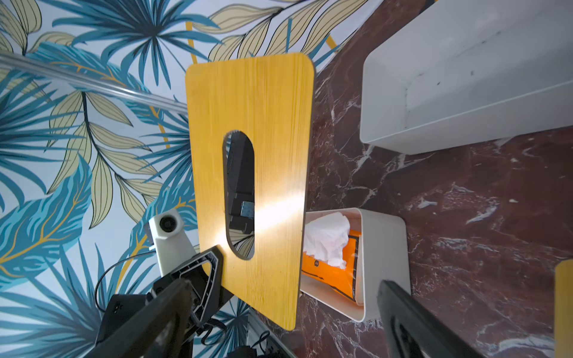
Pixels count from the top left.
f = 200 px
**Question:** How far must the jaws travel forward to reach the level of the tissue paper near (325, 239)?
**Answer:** 18.8 centimetres

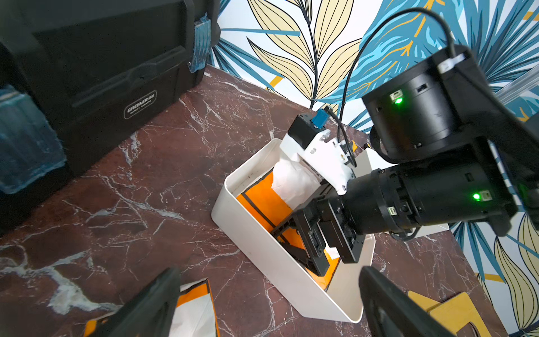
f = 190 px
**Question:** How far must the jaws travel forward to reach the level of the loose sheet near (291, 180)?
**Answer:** 17.4 centimetres

